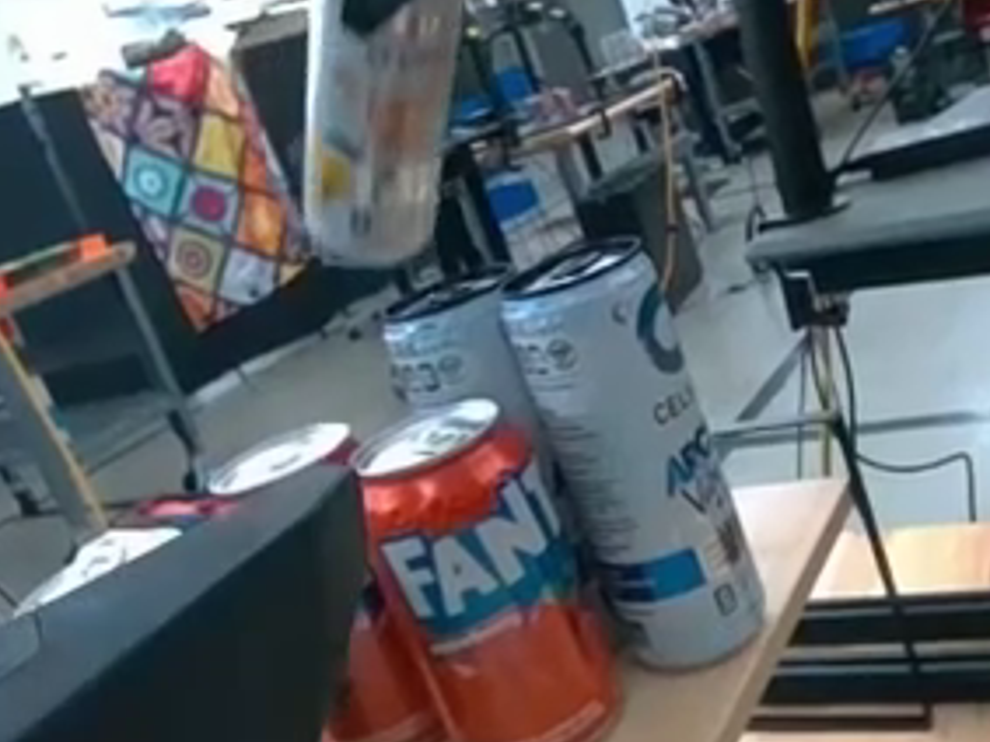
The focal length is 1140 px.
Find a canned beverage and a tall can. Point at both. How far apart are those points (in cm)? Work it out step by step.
Canned beverage: at (467, 533), depth ≈ 36.4 cm
Tall can: at (582, 306), depth ≈ 38.8 cm
Gap in the image plane ≈ 8.1 cm
Depth gap = 38.8 - 36.4 = 2.4 cm
Straight-line distance = √(gap in the image plane² + depth gap²) = √(8.1² + 2.4²) = 8.4 cm
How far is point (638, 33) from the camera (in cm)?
530.1
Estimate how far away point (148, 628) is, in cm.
7.1
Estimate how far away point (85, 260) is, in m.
3.98
